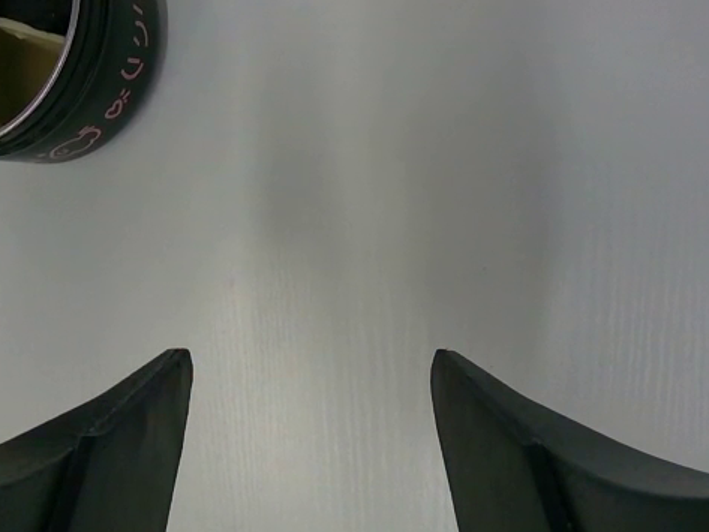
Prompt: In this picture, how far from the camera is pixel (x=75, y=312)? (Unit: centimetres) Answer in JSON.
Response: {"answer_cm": 28}

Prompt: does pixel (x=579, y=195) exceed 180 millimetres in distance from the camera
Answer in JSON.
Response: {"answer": true}

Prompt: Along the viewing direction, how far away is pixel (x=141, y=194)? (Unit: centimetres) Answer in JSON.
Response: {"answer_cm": 27}

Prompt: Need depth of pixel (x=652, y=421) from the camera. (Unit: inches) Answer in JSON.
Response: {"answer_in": 9}

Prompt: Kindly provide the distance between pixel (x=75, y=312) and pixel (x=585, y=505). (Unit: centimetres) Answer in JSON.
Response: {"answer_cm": 27}

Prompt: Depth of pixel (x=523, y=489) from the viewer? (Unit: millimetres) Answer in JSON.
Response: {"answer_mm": 86}

